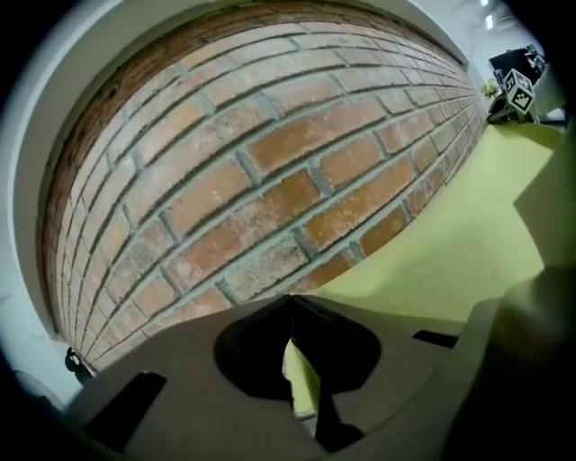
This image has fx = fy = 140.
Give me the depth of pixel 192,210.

0.138 metres

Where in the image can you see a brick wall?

252,171

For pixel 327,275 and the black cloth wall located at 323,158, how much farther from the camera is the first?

I can't spot any black cloth wall.

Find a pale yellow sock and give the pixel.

I can't answer that: there isn't a pale yellow sock in the photo.

